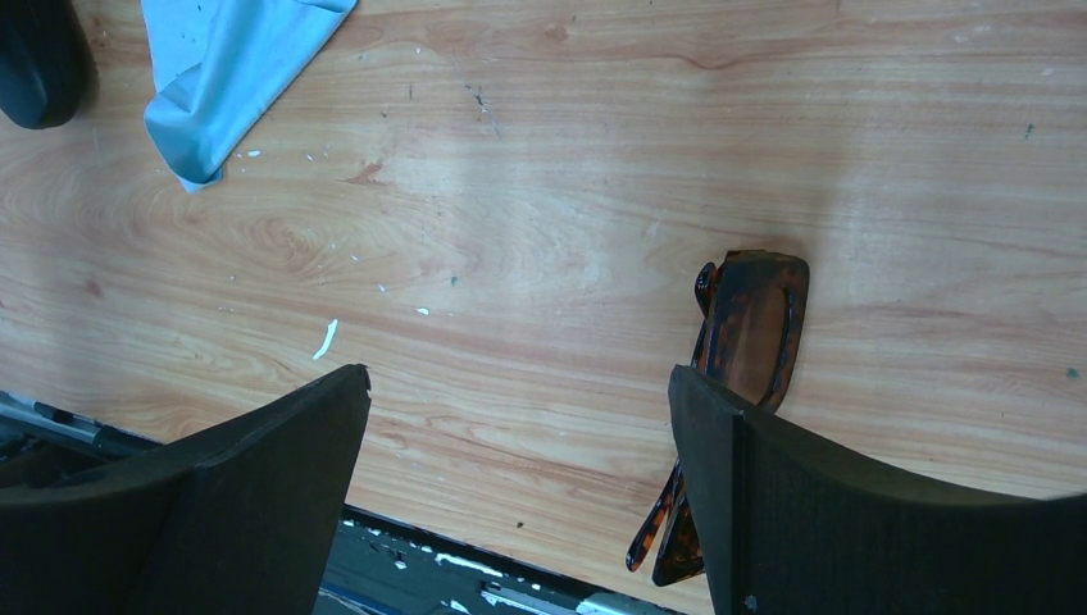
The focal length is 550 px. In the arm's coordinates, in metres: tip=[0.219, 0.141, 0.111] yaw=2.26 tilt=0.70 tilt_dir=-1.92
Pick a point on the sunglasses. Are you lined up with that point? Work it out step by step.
Sunglasses: at (750, 322)
Spot straight below the gripper: (613, 294)
Gap right in the image ≈ 0.055 m
Gap up in the image ≈ 0.001 m
Image right, in the arm's axes = (cos(yaw), sin(yaw)) = (cos(2.26), sin(2.26)) = (-0.636, 0.772)
Image up, in the arm's axes = (-sin(yaw), cos(yaw)) = (-0.772, -0.636)
Move = gap right × image right + gap up × image up = 0.055 × (-0.636, 0.772) + 0.001 × (-0.772, -0.636) = (-0.036, 0.042) m
Target = tip + move = (0.219, 0.141) + (-0.036, 0.042) = (0.183, 0.183) m
Distance to move = √((-0.036)² + 0.042²) = 0.055 m
Lined up (within 0.02 m)? 0.055 ≥ 0.02, so no
